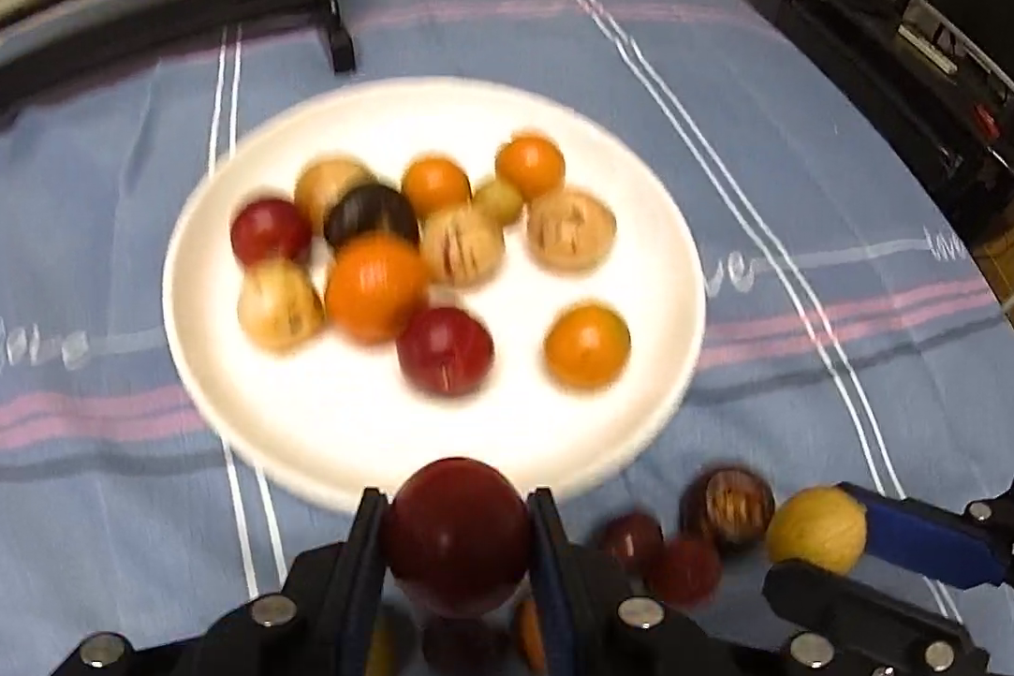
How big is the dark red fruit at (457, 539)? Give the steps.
Real span ≈ 2.9 cm
Endpoints: (406, 591), (511, 486)
Span in the image = √((511 - 406)² + (591 - 486)²) = 148 px
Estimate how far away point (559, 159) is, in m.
0.288
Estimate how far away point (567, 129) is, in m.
0.310
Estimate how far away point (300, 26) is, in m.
0.420
